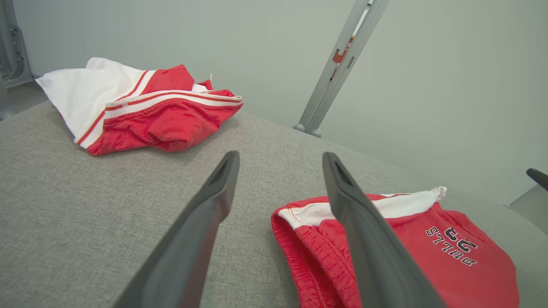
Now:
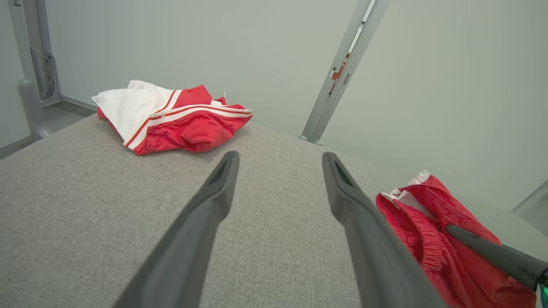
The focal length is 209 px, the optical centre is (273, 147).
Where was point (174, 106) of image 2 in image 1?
[143, 91]
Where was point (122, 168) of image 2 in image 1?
[70, 174]
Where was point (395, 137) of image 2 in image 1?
[398, 129]
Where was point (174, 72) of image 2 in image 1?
[156, 49]
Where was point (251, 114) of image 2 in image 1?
[241, 103]
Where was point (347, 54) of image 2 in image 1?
[351, 38]
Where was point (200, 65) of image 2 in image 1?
[186, 41]
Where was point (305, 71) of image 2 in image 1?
[305, 52]
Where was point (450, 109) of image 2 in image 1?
[458, 100]
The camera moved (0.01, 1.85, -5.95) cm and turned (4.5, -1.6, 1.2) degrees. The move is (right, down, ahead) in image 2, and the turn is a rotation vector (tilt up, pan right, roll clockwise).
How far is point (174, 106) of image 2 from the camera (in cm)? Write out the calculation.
Same point in image 1: (143, 91)
Lens distortion: small
Without the rotation = (143, 91) rotated by (-4.5, 1.6, -1.2) degrees = (152, 112)
Parallax in x = 152 − 174 = -22 px
Pixels from centre = 152 − 273 = -121 px
Depth = (focal length × move right − pixels from centre × move ahead) ÷ parallax = (209 × 0.01 − (-121) × (-5.95)) ÷ (-22) = (2.09 − 719.95) ÷ (-22) = -717.86 ÷ (-22) = 32.6 cm
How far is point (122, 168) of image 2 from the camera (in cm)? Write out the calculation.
Same point in image 1: (70, 174)
Lens distortion: too large to triangulate
Depth ≈ 24.8 cm
